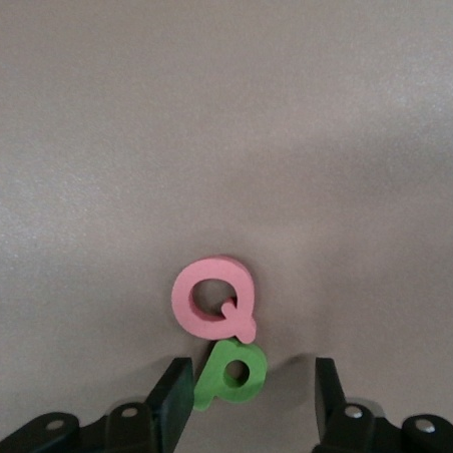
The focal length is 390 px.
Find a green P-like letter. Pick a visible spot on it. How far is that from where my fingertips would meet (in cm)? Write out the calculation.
Where the fingertips would meet: at (253, 391), depth ≈ 16.4 cm
Green P-like letter: at (215, 381), depth ≈ 15.4 cm
Forward = object depth − fingertip depth = 15.4 − 16.4 = -1.0 cm
Right of the fingertips ≈ -1.4 cm
Down from the fingertips ≈ -0.8 cm
Total distance = √(forward² + right² + down²) = √((-1.0)² + (-1.4)² + (-0.8)²) = 1.9 cm
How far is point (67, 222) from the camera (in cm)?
15.0
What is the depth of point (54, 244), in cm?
15.1
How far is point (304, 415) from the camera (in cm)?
16.6
